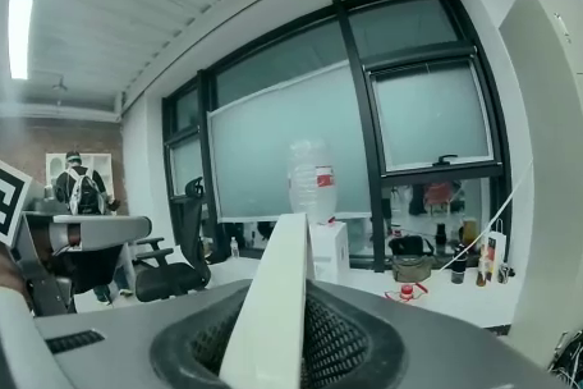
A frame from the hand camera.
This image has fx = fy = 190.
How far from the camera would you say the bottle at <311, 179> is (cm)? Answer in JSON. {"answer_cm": 93.9}
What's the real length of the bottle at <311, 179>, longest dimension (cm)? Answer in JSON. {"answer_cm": 42.0}
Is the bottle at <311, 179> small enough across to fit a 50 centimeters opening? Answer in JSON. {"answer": true}
